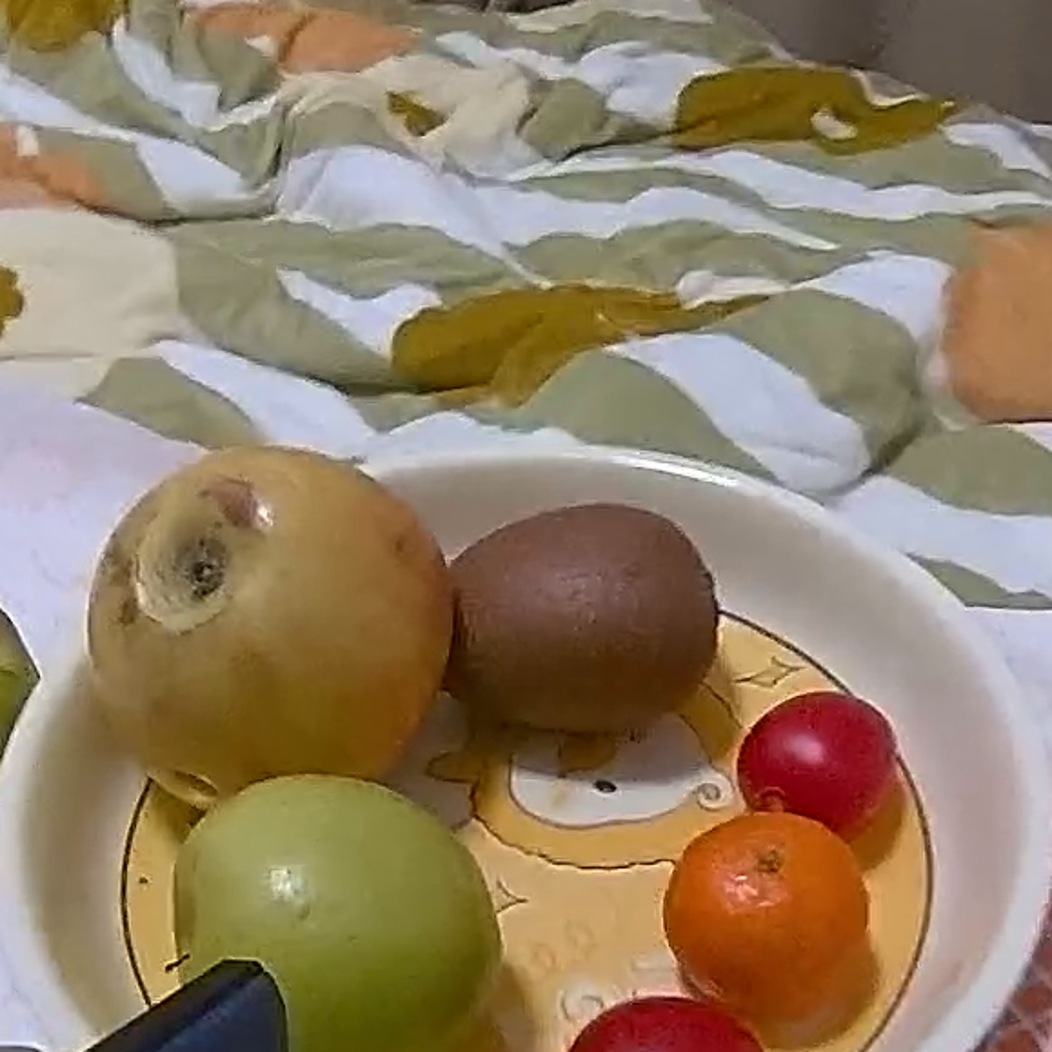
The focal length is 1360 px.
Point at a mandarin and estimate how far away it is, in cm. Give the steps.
Pixel: (765, 920)
Edges: (760, 813), (775, 1038)
Size in the image = sqrt((775 - 760)^2 + (1038 - 813)^2) = 225 px
Real size ≈ 4.0 cm
Depth = focal length * real size / size in the image = 1360 * 4.0 / 225 = 24.2 cm
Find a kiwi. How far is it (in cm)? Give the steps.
Pixel: (584, 620)
Edges: (578, 738), (588, 504)
Size in the image = sqrt((588 - 578)^2 + (738 - 504)^2) = 234 px
Real size ≈ 5.0 cm
Depth = focal length * real size / size in the image = 1360 * 5.0 / 234 = 29.1 cm
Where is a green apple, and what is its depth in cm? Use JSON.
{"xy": [338, 929], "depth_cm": 19.6}
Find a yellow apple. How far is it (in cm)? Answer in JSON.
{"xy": [266, 611], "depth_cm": 22.9}
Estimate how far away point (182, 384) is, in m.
0.749
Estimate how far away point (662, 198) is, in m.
0.939
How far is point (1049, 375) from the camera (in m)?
0.776
